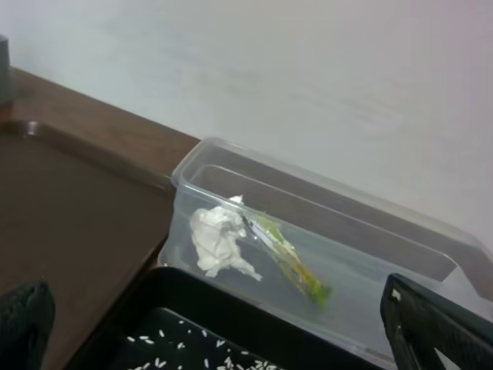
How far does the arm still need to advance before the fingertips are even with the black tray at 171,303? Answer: ~148 mm
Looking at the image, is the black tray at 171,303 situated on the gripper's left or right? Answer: Left
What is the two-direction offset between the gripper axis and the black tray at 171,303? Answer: Left 35 mm, down 144 mm
